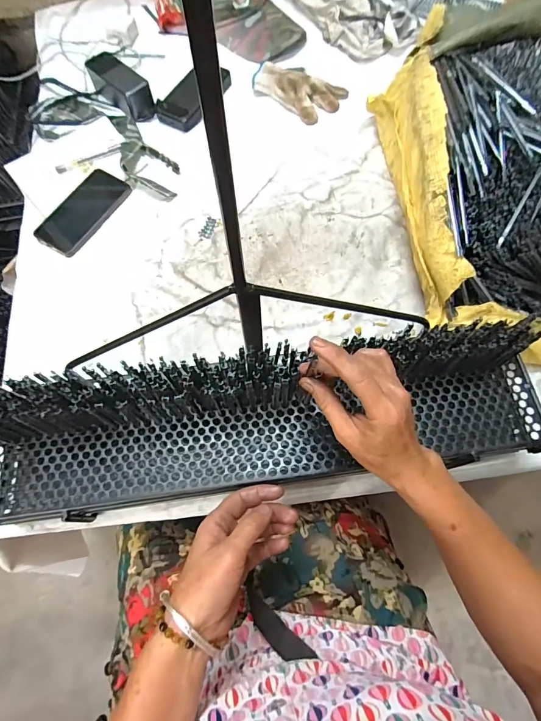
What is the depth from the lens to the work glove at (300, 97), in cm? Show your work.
Edges: (255, 73), (336, 112)
Real size parallel to the image plane ≈ 16.8 cm
Apparent size = √((336 - 255)² + (112 - 73)²) = 90 px
Focal length ≈ 370 px
Depth = focal length × real size / apparent size = 370 × 16.8 / 90 = 69.1 cm
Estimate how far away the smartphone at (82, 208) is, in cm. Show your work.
Edges: (118, 178), (49, 247)
Real size parallel to the image plane ≈ 16.2 cm
Apparent size = √((118 - 49)² + (247 - 178)²) = 98 px
Depth = focal length × real size / apparent size = 370 × 16.2 / 98 = 61.2 cm
